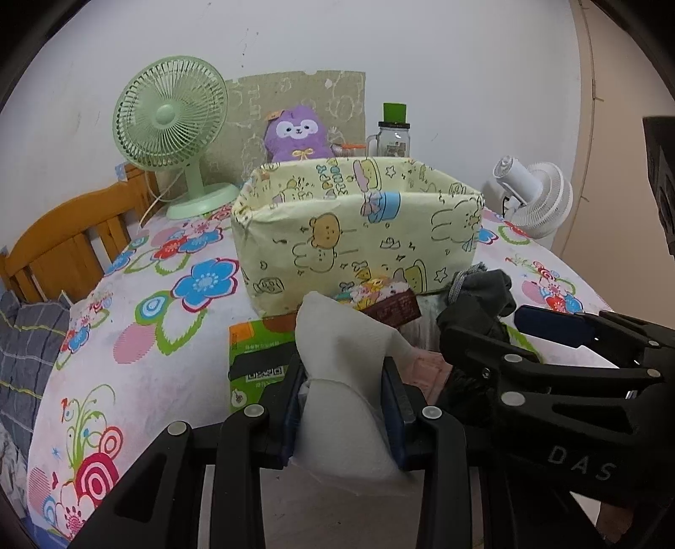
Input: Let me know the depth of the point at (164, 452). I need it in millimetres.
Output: 51
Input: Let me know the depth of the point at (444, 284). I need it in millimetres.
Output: 225
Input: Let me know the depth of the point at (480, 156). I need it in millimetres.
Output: 686
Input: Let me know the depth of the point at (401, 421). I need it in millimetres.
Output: 72
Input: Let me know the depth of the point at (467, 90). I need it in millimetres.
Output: 533
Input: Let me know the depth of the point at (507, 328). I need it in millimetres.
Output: 197
